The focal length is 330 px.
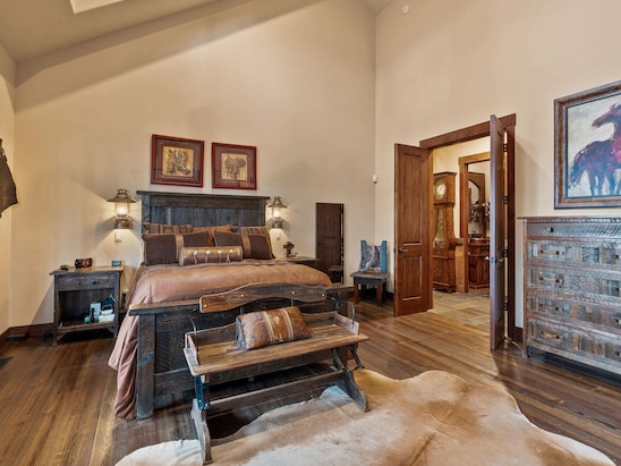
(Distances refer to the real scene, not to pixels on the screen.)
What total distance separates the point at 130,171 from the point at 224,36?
95.8 inches

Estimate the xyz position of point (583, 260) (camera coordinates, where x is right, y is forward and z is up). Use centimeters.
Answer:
(231, 274, -23)

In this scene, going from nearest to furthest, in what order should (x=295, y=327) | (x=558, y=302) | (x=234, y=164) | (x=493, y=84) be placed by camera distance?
(x=295, y=327) → (x=558, y=302) → (x=493, y=84) → (x=234, y=164)

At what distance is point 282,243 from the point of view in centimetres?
522

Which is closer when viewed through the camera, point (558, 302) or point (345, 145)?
point (558, 302)

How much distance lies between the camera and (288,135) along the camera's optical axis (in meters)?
5.35

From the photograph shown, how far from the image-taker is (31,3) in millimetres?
2883

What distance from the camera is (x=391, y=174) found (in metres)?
5.71

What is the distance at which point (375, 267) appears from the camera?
18.6 feet

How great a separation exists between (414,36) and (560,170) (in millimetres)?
3290

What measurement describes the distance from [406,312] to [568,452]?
9.77 ft

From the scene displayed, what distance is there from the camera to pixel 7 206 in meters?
3.57

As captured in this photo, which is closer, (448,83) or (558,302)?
(558,302)

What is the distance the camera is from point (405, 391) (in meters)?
2.48

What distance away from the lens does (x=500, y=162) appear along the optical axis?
11.8 feet

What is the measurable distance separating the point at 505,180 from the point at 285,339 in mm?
3193

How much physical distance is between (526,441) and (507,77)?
3.77 m

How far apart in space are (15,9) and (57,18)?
365 millimetres

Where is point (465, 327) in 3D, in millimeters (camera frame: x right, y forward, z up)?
(1965, 4144, -1194)

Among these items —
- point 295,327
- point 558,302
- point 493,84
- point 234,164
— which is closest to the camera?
point 295,327

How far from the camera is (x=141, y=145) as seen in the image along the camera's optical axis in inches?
173

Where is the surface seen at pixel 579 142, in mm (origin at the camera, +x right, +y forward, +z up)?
(2616, 3133, 880)
